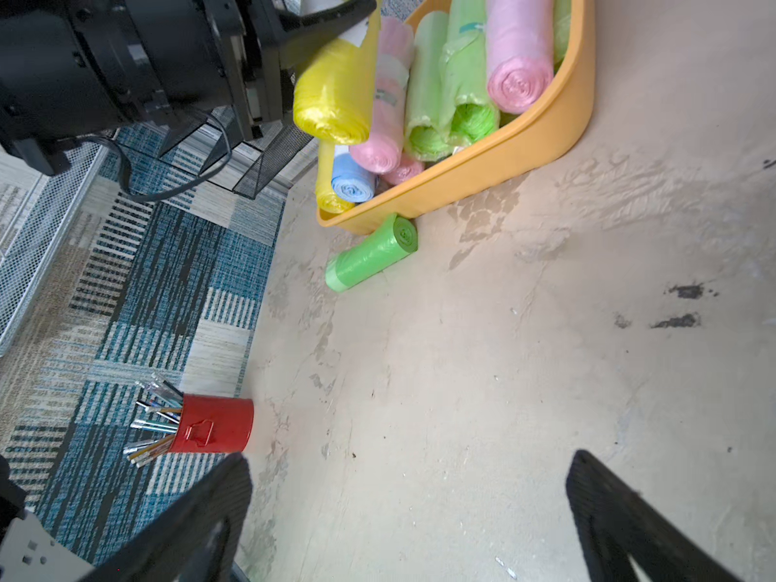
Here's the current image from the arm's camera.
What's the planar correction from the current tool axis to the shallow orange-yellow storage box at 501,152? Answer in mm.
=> right by 73 mm / up by 63 mm
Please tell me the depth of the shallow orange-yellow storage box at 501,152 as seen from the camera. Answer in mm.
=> 260 mm
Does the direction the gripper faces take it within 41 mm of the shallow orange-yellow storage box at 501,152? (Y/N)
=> N
